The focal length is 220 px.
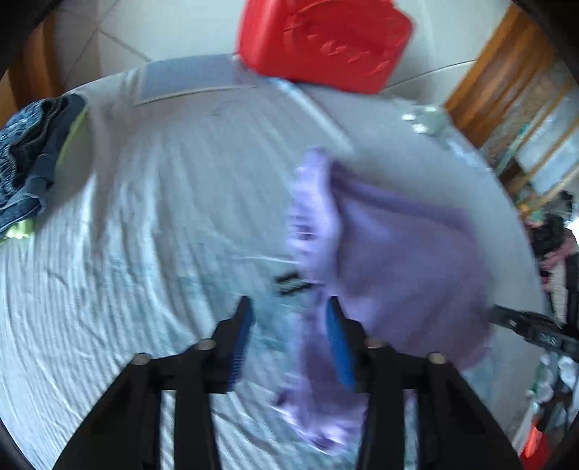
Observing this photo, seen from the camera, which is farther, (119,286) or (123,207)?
(123,207)

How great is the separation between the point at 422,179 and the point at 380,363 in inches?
16.70

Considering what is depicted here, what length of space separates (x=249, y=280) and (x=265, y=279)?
0.048 feet

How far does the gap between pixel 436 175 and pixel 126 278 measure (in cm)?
56.6

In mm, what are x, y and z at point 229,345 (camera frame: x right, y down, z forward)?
(-22, 37, 78)

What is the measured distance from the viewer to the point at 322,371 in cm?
14.1

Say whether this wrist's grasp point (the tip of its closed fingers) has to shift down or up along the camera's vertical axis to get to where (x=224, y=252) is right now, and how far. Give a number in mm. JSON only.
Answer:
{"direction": "up", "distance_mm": 30}

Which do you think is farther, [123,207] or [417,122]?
[417,122]

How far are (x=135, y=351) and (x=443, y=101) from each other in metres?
1.249

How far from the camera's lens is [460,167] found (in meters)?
0.493

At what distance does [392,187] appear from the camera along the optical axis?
32.4 centimetres

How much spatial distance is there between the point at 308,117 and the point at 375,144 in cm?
13.6

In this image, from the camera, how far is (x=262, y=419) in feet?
0.502

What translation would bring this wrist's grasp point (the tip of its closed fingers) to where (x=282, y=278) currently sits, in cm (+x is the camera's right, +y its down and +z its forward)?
(-0.5, -0.5, 8.2)

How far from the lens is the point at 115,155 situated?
220 mm

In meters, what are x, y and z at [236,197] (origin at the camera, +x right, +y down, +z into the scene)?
(-0.057, -0.055, 0.240)

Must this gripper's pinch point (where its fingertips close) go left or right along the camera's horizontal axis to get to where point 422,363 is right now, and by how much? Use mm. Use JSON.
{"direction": "right", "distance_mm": 50}

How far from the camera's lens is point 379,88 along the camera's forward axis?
0.359 m

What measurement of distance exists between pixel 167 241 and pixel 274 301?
12.0cm

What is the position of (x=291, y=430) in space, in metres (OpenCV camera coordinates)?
(0.003, 0.166, 0.153)

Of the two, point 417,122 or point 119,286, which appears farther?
point 417,122

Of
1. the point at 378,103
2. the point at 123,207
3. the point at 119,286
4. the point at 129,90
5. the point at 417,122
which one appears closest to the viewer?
the point at 119,286

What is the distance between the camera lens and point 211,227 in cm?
21.7

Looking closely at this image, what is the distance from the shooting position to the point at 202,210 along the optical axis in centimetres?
22.2

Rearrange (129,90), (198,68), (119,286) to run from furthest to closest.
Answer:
(198,68) > (129,90) > (119,286)

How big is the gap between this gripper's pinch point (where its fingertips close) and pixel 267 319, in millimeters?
73

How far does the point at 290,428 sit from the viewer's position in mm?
154
